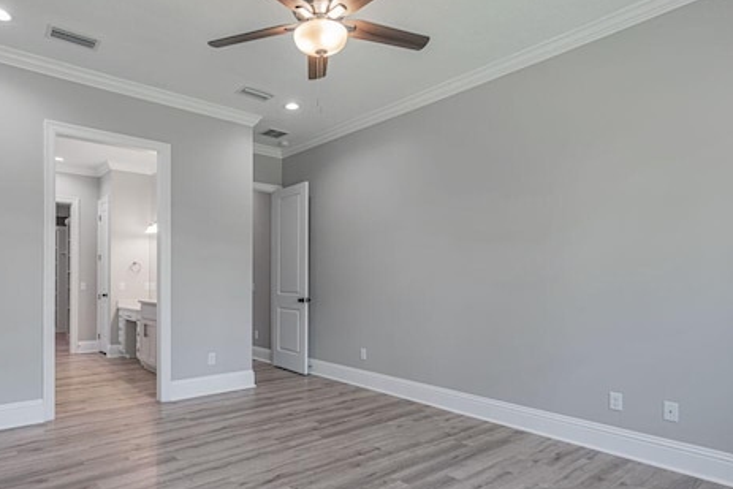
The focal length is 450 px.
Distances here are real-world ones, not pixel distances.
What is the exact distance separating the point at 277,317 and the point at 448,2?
4.27 metres

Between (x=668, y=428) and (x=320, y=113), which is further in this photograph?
(x=320, y=113)

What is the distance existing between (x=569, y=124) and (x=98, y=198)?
23.0ft

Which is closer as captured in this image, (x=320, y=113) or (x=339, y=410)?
(x=339, y=410)

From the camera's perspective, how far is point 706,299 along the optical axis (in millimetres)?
3042

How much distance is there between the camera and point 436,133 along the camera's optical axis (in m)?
4.62

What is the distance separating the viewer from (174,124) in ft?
14.8

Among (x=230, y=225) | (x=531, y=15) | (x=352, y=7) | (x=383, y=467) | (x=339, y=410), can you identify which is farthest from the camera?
(x=230, y=225)

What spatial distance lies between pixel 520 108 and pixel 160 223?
348 cm

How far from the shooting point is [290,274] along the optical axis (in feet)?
19.3

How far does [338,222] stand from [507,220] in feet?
7.24

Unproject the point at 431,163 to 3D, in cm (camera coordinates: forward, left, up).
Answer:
(464, -62, 79)

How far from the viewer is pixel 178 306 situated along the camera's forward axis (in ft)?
14.4

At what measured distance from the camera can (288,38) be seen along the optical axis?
351 centimetres

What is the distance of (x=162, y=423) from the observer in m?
3.58

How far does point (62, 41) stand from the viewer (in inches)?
133

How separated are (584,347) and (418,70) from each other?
8.76 ft

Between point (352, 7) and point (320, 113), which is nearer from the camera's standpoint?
point (352, 7)

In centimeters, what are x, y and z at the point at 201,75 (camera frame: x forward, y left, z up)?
(405, 150, 152)

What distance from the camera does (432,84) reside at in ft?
14.7

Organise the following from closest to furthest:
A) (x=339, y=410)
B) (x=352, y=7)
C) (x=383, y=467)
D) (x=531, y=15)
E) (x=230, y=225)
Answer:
(x=352, y=7) → (x=383, y=467) → (x=531, y=15) → (x=339, y=410) → (x=230, y=225)

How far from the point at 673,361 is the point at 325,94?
143 inches

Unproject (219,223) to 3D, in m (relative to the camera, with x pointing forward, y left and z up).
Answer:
(4.79, 1.62, 0.22)
